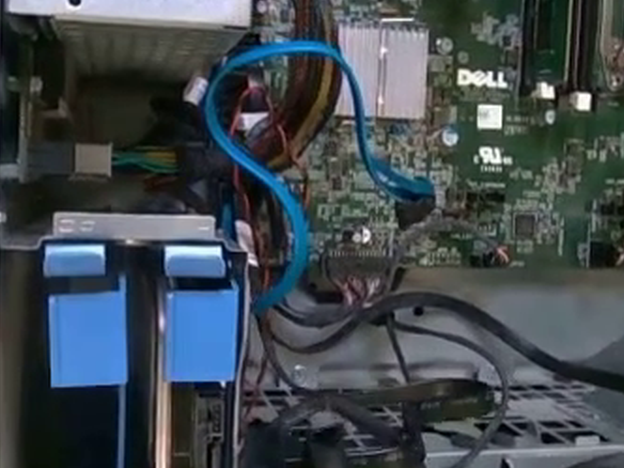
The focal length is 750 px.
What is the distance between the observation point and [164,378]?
0.681ft

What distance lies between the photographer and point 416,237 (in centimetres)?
37.1

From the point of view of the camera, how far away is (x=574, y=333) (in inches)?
16.41

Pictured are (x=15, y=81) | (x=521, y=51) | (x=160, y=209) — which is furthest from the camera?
(x=521, y=51)

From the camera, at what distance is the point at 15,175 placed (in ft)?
0.65

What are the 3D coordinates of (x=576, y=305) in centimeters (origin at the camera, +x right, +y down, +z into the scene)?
(14.1, 3.8, 41.7)

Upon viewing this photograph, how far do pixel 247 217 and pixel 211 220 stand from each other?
8.6cm

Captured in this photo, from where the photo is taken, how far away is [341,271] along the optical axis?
0.36 metres

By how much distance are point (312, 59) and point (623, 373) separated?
19.8cm

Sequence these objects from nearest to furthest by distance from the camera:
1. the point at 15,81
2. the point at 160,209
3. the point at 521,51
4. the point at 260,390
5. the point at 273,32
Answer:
the point at 15,81 < the point at 160,209 < the point at 273,32 < the point at 260,390 < the point at 521,51

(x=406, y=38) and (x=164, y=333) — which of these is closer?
(x=164, y=333)

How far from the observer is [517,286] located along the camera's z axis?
0.41 m

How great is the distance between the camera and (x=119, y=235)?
198 mm

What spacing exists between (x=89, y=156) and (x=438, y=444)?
7.08 inches

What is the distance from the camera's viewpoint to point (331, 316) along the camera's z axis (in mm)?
355

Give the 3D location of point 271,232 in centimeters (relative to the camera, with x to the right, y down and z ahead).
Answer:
(-1.6, -0.1, 28.9)

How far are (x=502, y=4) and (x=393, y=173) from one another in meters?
0.10

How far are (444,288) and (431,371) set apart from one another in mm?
43

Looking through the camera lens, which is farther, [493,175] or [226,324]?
[493,175]

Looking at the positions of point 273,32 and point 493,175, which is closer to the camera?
point 273,32

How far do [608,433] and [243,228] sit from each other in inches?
7.10

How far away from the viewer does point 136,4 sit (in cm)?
18.3

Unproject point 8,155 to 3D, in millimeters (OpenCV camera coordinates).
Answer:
(-84, -22, 198)
